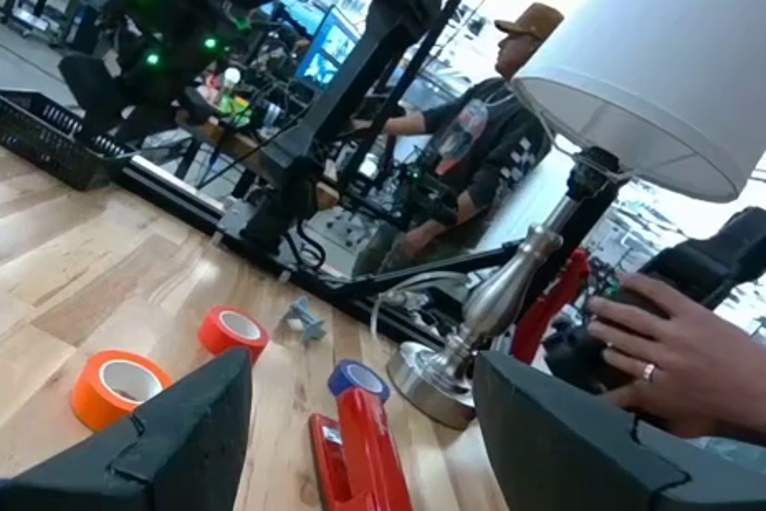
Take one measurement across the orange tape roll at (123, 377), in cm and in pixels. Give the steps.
Physical size ~ 5.9 cm
Edges: (73, 411), (147, 359)
Size in the image = sqrt((147 - 73)**2 + (411 - 359)**2) = 90 px
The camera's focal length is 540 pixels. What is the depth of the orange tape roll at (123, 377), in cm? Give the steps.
Distance = focal length * physical size / size in the image = 540 * 5.9 / 90 = 35.4 cm
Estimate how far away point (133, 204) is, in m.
0.707
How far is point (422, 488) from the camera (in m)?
0.495
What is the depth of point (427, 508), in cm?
47.1
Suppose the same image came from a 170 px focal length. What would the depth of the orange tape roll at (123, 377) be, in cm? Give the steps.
Distance = focal length * physical size / size in the image = 170 * 5.9 / 90 = 11.1 cm
